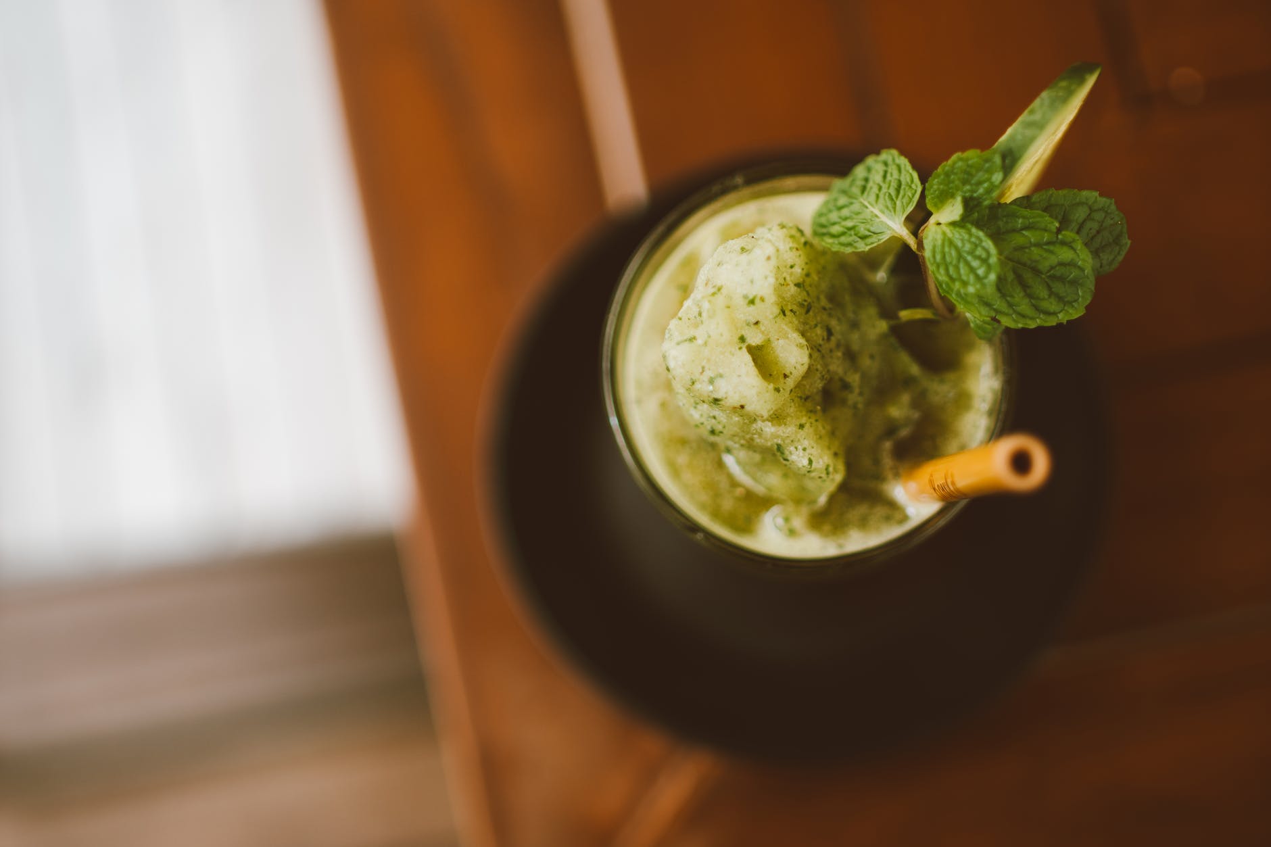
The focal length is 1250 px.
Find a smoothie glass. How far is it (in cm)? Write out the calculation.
Position in the image: (628, 346)
Opposite edges: (655, 228), (872, 560)
Size in the image = √((872 − 655)² + (560 − 228)²) = 397 px
True size ≈ 8.4 cm
Depth = focal length × true size / size in the image = 1250 × 8.4 / 397 = 26.4 cm
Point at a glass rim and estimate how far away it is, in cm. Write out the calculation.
Position in the image: (625, 434)
Opposite edges: (651, 232), (868, 564)
Size in the image = √((868 − 651)² + (564 − 232)²) = 397 px
True size ≈ 8.4 cm
Depth = focal length × true size / size in the image = 1250 × 8.4 / 397 = 26.4 cm
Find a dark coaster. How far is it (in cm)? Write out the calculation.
Position in the image: (760, 617)
Opposite edges: (496, 495), (1055, 617)
Size in the image = √((1055 − 496)² + (617 − 495)²) = 572 px
True size ≈ 14.3 cm
Depth = focal length × true size / size in the image = 1250 × 14.3 / 572 = 31.2 cm
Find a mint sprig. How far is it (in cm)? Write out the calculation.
Position in the image: (985, 229)
Opposite edges: (815, 214), (1125, 226)
Size in the image = √((1125 − 815)² + (226 − 214)²) = 310 px
True size ≈ 5.7 cm
Depth = focal length × true size / size in the image = 1250 × 5.7 / 310 = 23.0 cm
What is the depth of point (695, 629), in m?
0.314
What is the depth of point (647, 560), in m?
0.315
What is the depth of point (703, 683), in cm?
31.3
